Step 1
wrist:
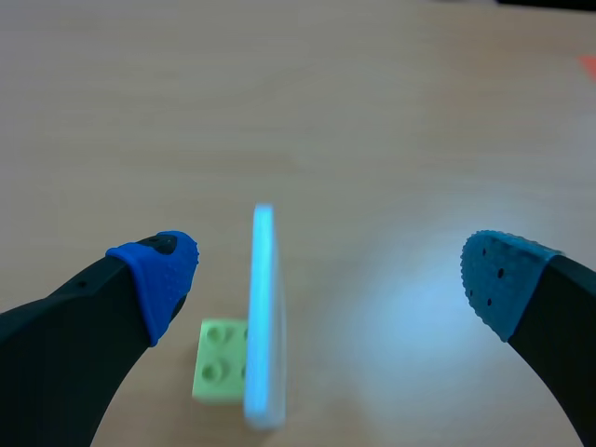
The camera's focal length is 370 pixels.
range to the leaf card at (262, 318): 0.096 m.
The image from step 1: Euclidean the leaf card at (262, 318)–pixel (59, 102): 0.293 m.
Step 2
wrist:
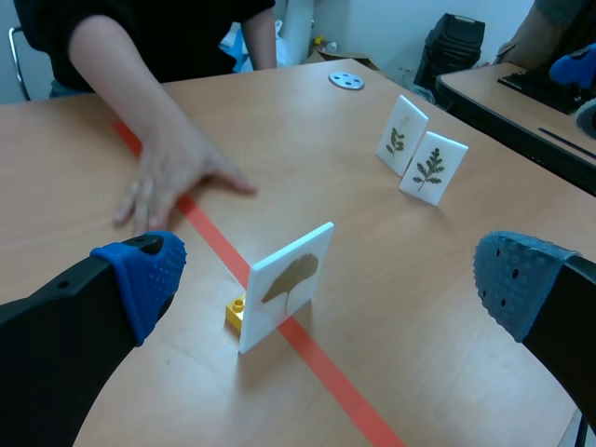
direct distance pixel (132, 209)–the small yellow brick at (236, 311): 0.175 m.
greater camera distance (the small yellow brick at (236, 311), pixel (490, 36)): Pixel (490, 36).
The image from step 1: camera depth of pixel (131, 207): 0.237 m.
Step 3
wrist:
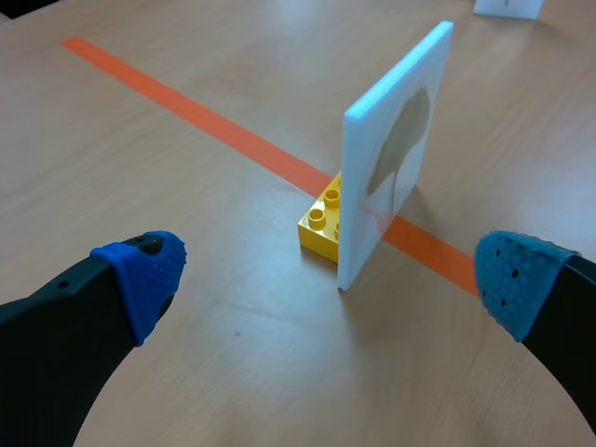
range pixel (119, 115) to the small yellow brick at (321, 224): 0.203 m.
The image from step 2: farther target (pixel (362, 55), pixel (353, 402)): Pixel (362, 55).
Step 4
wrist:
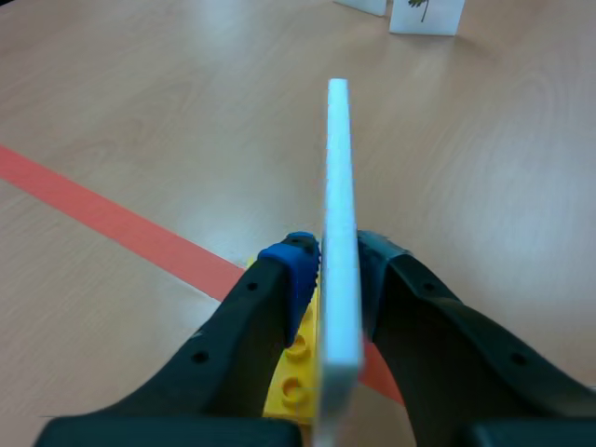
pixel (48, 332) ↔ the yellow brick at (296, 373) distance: 0.122 m.
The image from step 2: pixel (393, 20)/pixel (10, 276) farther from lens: Pixel (393, 20).
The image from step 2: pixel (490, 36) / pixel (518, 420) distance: 2.097 m.
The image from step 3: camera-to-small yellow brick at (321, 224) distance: 0.191 m.
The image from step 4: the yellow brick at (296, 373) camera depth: 0.142 m.
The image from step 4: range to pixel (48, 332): 0.172 m.
